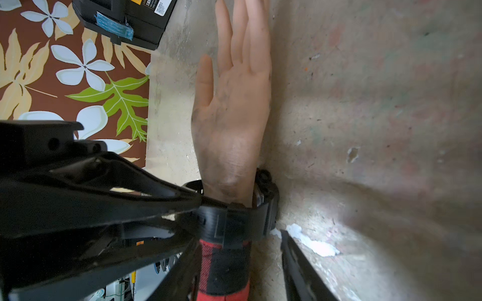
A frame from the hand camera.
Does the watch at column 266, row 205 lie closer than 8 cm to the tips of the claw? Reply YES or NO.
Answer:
YES
